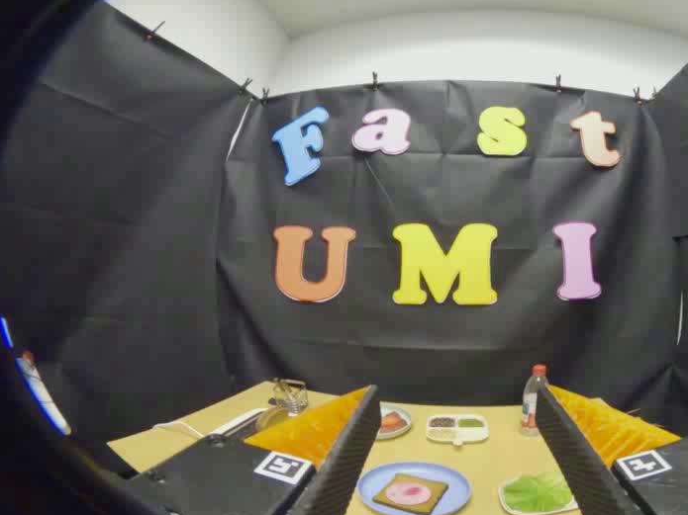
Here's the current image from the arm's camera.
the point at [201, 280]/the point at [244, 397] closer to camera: the point at [244, 397]
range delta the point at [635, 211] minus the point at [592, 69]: -157 mm
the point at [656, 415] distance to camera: 582 mm
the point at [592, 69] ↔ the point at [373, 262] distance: 1477 mm
